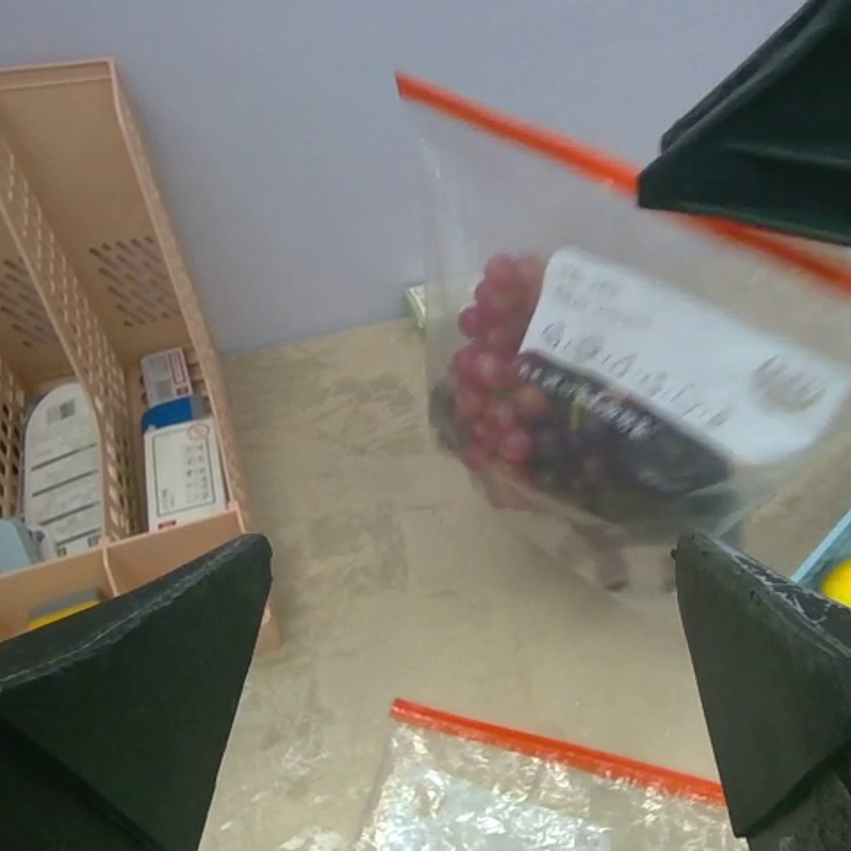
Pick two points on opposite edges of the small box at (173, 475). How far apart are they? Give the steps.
True size: about 5.6 cm
Opposite edges: (146, 479), (222, 469)
Size in pixels = sqrt((222 - 146)^2 + (479 - 469)^2) = 77 px
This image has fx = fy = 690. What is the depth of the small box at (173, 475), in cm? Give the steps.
Distance = focal length * true size / size in pixels = 690 * 5.6 / 77 = 50.2 cm
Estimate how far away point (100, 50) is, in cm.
46.9
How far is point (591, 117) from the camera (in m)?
0.647
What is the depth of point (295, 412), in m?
0.627
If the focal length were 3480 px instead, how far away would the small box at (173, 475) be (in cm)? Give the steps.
Distance = focal length * true size / size in pixels = 3480 * 5.6 / 77 = 253.1 cm
